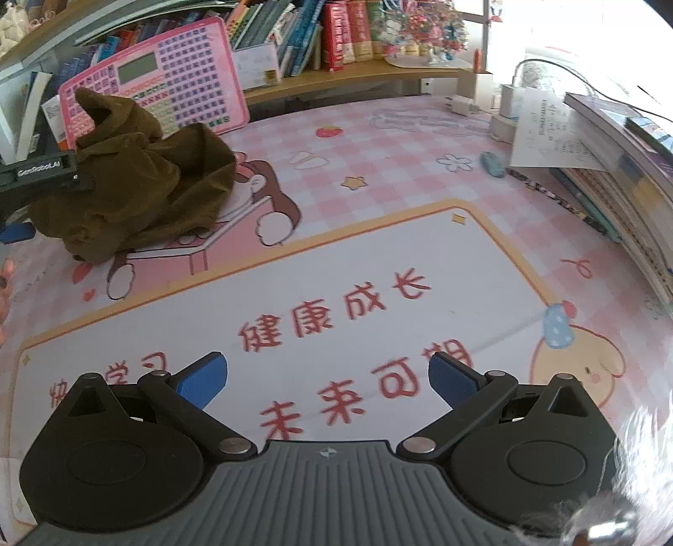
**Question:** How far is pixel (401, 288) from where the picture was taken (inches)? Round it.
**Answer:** I'd say 9 inches.

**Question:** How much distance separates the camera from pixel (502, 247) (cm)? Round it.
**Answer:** Somewhere near 23 centimetres.

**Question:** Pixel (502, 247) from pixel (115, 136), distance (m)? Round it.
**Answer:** approx 0.36 metres

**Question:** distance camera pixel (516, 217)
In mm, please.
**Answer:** 257 millimetres.

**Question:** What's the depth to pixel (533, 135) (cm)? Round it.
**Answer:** Maybe 29 centimetres.

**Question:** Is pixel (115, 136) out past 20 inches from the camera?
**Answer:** No

